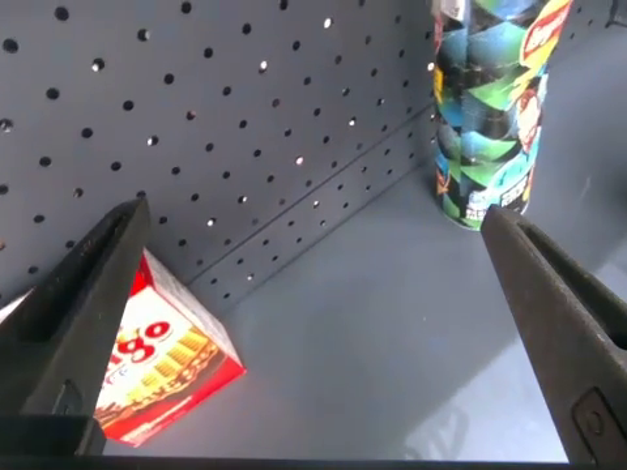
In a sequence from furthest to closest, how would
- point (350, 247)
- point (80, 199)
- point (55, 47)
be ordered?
1. point (350, 247)
2. point (80, 199)
3. point (55, 47)

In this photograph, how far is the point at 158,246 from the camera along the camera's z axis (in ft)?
0.91

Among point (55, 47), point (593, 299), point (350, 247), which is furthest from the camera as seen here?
point (350, 247)

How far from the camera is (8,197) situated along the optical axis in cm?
20.5

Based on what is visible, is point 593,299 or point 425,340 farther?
point 425,340

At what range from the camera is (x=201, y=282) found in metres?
0.32

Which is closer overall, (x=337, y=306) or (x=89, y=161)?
(x=89, y=161)

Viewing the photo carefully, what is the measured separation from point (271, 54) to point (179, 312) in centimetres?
15.9

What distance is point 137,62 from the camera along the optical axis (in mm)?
205

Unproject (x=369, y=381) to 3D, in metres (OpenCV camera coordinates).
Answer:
(0.041, 0.111, 0.321)

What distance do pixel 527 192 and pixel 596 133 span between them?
0.13 meters

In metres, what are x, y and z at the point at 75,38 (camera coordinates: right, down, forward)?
(-0.107, -0.088, 0.183)

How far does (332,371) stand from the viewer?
0.33 meters

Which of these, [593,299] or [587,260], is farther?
[587,260]

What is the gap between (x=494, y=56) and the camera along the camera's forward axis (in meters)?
0.23

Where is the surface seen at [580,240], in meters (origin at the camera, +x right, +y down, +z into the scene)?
(0.209, 0.005, 0.350)

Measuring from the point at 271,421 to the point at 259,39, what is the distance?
26.0 cm

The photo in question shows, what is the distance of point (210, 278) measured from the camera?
1.069 feet

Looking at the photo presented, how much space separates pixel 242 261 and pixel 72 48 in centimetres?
19.2

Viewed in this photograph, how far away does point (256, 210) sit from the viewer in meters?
0.31

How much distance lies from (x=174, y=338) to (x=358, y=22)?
225 mm

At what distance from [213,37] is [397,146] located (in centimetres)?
19.0

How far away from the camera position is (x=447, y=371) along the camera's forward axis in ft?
1.03
